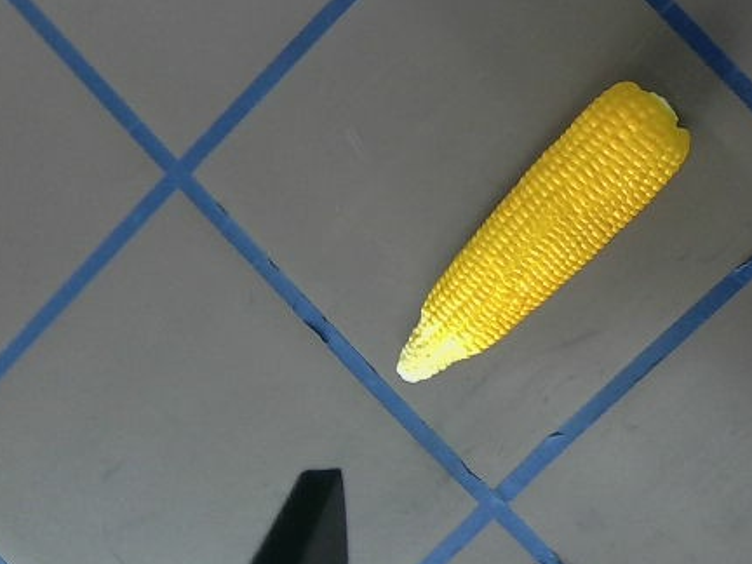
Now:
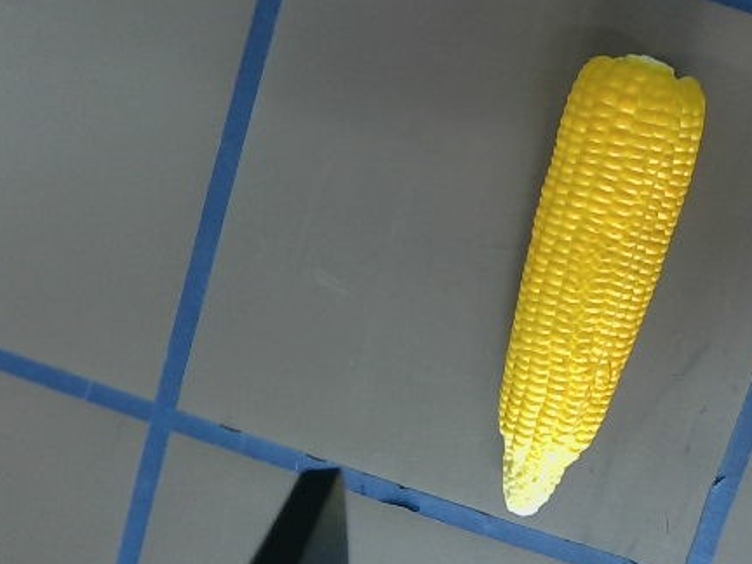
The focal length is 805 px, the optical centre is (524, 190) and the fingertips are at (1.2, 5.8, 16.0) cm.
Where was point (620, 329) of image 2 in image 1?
[546, 278]
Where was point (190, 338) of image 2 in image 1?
[230, 129]
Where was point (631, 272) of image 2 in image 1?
[574, 241]
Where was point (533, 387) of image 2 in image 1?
[464, 287]
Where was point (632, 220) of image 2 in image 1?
[595, 204]
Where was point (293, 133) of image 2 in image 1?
[387, 20]
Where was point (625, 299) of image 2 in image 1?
[561, 258]
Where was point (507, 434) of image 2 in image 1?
[426, 313]
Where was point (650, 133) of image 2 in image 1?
[638, 151]
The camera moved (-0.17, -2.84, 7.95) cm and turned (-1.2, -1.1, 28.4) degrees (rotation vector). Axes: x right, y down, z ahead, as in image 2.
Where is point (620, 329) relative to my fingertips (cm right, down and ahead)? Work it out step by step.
Match in image 1: (546, 278)
Lens distortion: small
Corrected for the turn = (546, 278) rotated by (1.2, 1.1, -28.4) degrees = (596, 237)
Parallax in y = 237 - 329 = -92 px
Pixels from centre = 237 - 190 = 47 px
Depth = (focal length * move down - pixels from centre * move ahead) / parallax = (805 * (-2.84) - 47 * 7.95) / (-92) = (-2286.2 - 373.65) / (-92) = -2659.85 / (-92) = 28.9 cm
Right of the camera = (x - centre x) * depth / focal length = (620 - 524) * 28.9 / 805 = 3.4 cm
Down from the camera = (y - centre y) * depth / focal length = (329 - 190) * 28.9 / 805 = 5.0 cm
Offset = (right, down, depth) - fingertips = (3.4, 5.0, 28.9) - (1.2, 5.8, 16.0) = (2.2, -0.8, 12.9) cm
Is that point where the fingertips would close? no
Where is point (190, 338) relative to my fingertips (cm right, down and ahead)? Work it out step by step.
Match in image 1: (230, 129)
Lens distortion: small
Corrected for the turn = (230, 129) rotated by (1.2, 1.1, -28.4) degrees = (249, 256)
Parallax in y = 256 - 338 = -82 px
Pixels from centre = 256 - 190 = 66 px
Depth = (focal length * move down - pixels from centre * move ahead) / parallax = (805 * (-2.84) - 66 * 7.95) / (-82) = (-2286.2 - 524.7) / (-82) = -2810.9 / (-82) = 34.3 cm
Right of the camera = (x - centre x) * depth / focal length = (190 - 524) * 34.3 / 805 = -14.2 cm
Down from the camera = (y - centre y) * depth / focal length = (338 - 190) * 34.3 / 805 = 6.3 cm
Offset = (right, down, depth) - fingertips = (-14.2, 6.3, 34.3) - (1.2, 5.8, 16.0) = (-15.4, 0.5, 18.3) cm
Is that point where the fingertips would close? no
